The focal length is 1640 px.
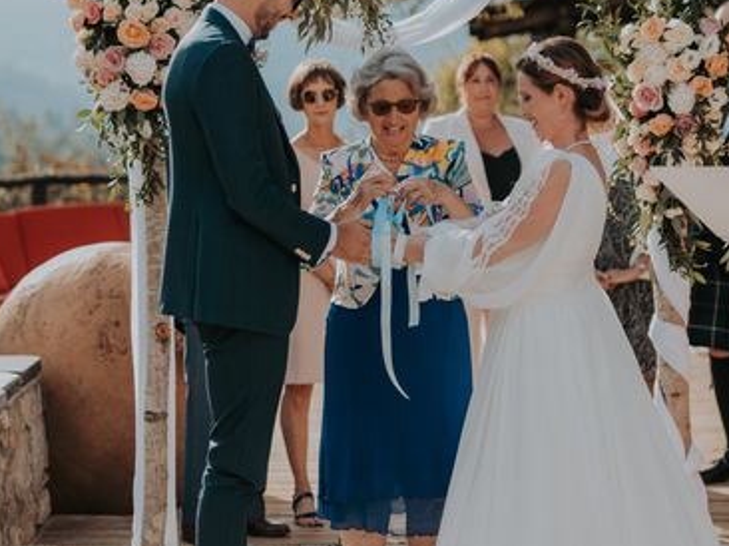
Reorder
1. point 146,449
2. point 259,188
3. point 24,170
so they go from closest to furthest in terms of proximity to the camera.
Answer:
1. point 259,188
2. point 146,449
3. point 24,170

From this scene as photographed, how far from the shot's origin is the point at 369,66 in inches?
186

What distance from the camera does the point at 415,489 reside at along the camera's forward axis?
4.75 m

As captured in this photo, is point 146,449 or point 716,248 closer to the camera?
point 146,449

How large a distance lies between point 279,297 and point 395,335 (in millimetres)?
592

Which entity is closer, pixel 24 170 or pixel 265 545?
pixel 265 545

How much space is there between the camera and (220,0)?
14.1 feet

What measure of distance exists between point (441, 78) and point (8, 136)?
4918 millimetres

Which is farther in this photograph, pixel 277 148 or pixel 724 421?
pixel 724 421

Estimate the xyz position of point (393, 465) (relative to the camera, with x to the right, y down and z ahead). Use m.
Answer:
(0.08, 0.56, 4.76)

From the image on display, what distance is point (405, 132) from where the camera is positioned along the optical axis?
4.75m

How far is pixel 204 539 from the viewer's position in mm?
4303

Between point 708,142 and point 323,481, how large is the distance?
1.65m

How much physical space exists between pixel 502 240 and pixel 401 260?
0.39 meters

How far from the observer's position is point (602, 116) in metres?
4.38

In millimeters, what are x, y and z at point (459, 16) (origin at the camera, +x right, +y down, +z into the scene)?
(372, -1006, 6434)

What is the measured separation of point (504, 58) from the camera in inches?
752

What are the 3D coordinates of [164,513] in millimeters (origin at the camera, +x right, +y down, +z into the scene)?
(-674, 809, 5517)

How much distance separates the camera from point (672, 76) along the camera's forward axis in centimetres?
514

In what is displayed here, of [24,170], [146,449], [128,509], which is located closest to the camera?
[146,449]

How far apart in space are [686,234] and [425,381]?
1.22m

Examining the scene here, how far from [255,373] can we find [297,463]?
7.35ft

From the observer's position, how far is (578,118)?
170 inches
